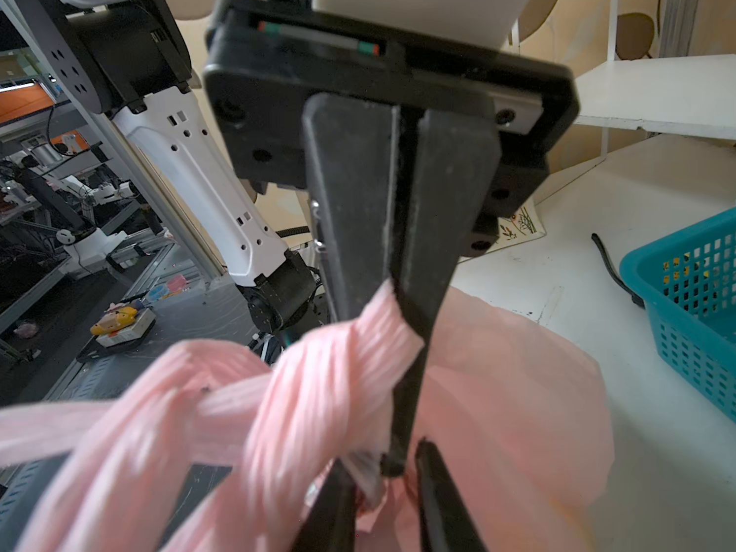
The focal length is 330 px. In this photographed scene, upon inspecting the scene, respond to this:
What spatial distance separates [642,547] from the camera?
0.231 m

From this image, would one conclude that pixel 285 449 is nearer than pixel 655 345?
Yes

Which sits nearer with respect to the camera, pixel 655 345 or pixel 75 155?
pixel 655 345

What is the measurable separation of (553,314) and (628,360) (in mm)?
90

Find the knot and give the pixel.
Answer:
(311, 355)

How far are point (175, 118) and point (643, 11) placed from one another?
2.572 feet

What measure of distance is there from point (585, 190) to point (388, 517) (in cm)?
64.3

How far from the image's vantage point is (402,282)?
7.9 cm

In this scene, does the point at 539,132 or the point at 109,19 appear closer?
the point at 539,132

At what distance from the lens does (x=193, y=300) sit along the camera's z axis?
2.458ft

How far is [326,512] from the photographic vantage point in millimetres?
70

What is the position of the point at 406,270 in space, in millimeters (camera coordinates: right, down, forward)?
(10, -1, 78)

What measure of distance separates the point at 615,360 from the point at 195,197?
46.0 centimetres

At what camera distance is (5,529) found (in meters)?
0.459

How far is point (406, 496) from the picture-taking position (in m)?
0.072

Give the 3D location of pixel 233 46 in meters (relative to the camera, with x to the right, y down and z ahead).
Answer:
(-0.029, -0.048, 0.075)

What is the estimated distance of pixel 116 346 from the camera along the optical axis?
0.701 meters

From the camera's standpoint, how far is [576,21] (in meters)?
0.566
